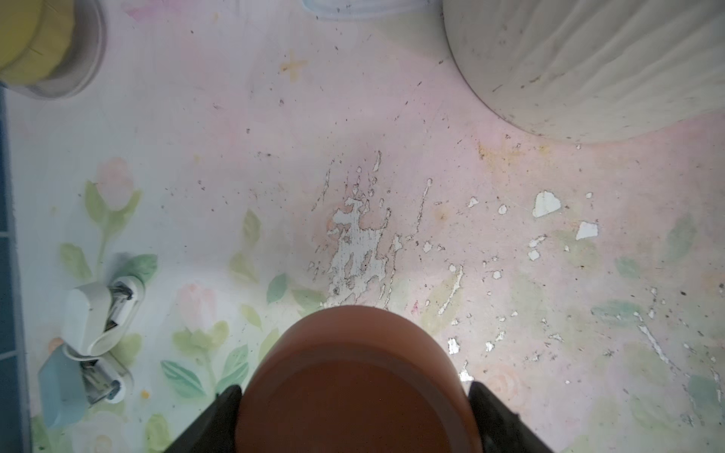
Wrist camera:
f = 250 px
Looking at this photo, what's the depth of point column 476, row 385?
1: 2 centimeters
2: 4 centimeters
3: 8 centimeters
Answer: 3
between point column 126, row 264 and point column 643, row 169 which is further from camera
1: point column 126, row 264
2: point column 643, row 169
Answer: 1
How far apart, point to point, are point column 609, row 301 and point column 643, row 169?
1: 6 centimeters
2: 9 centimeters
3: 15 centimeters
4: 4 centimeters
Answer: 2
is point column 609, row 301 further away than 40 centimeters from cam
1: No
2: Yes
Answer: 1
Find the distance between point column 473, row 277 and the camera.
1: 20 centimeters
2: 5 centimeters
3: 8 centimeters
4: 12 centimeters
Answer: 1
